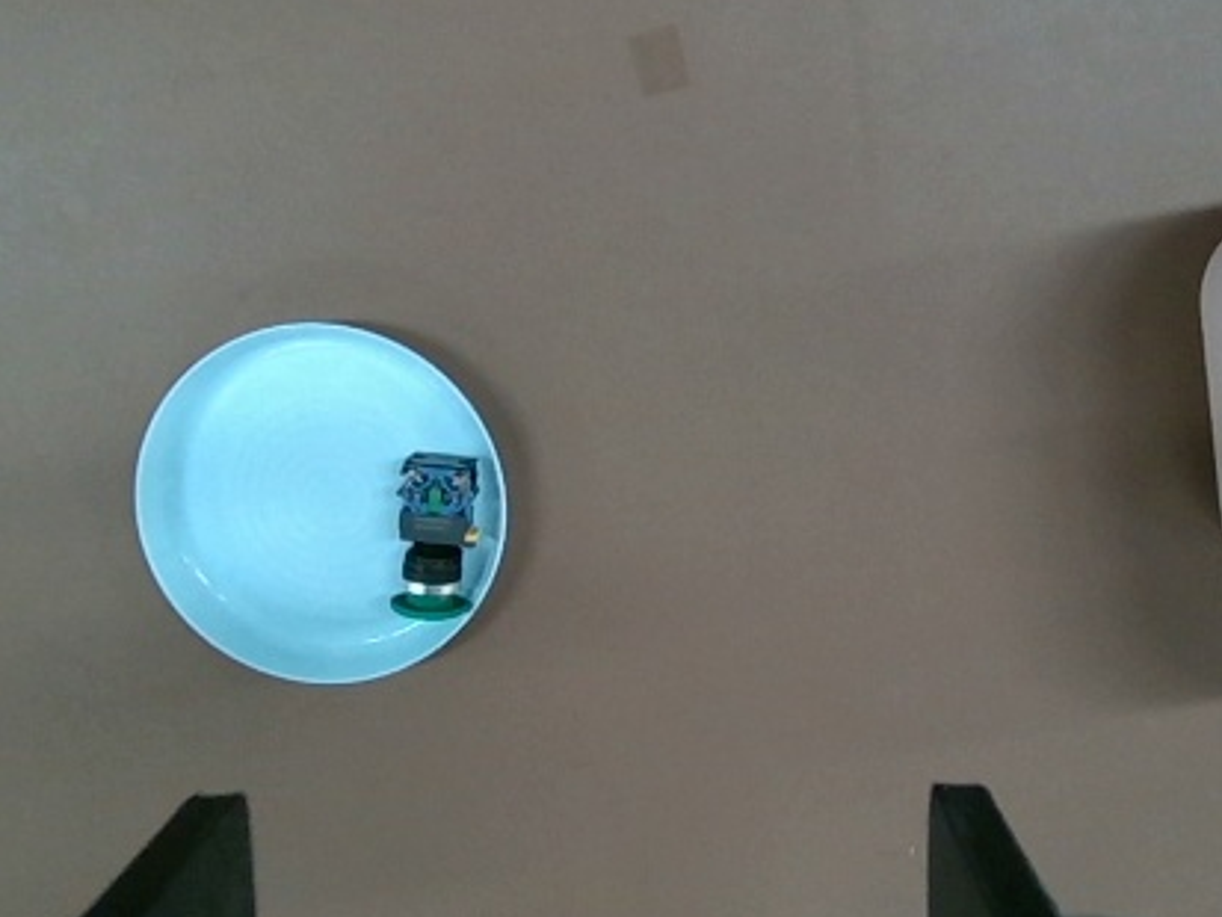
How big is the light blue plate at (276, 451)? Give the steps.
Physical span ≈ 18.4 cm
Edge pixels: (137, 502), (504, 502)
Apparent span = 504 − 137 = 367 px
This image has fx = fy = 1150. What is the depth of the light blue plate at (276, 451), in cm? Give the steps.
Depth = focal length × physical span ÷ apparent span = 1150 × 18.4 ÷ 367 = 57.7 cm
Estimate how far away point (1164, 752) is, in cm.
60.2
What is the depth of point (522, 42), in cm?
55.2
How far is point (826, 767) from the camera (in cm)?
60.5
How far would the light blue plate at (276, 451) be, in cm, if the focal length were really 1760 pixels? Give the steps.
Depth = focal length × physical span ÷ apparent span = 1760 × 18.4 ÷ 367 = 88.2 cm
